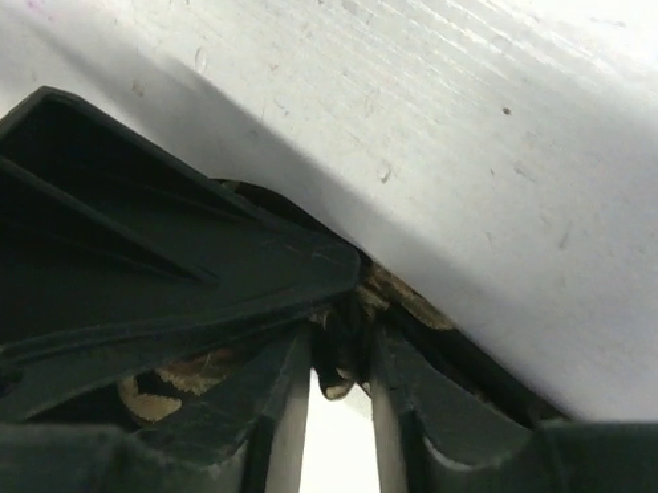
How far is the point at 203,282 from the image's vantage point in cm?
12.3

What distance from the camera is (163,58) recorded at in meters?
0.15

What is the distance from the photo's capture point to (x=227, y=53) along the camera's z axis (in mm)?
132

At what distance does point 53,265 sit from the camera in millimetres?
116

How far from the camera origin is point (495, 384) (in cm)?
13.3

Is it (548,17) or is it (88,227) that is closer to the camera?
(548,17)

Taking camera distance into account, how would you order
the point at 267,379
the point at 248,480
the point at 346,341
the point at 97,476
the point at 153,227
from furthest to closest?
1. the point at 346,341
2. the point at 153,227
3. the point at 267,379
4. the point at 248,480
5. the point at 97,476

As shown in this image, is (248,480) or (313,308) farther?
(313,308)

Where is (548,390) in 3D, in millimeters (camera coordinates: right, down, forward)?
(50, 33, 129)

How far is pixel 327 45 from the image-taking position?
11.4 cm

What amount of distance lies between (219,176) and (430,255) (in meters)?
0.07

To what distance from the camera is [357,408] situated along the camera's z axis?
0.626 ft

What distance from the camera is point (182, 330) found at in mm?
112

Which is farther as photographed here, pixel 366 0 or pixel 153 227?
pixel 153 227

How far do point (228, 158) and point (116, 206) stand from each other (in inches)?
1.40

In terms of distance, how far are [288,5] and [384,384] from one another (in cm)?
7.8

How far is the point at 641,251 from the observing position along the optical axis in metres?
0.10

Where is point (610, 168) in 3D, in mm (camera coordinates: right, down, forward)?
(46, -13, 91)

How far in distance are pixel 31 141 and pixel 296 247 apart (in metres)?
0.06

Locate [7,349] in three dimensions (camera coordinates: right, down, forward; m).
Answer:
(-0.052, 0.017, 0.094)

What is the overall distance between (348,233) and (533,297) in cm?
4.7

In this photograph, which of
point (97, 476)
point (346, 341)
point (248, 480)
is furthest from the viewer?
point (346, 341)

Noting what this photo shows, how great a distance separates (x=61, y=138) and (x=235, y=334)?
0.06 m
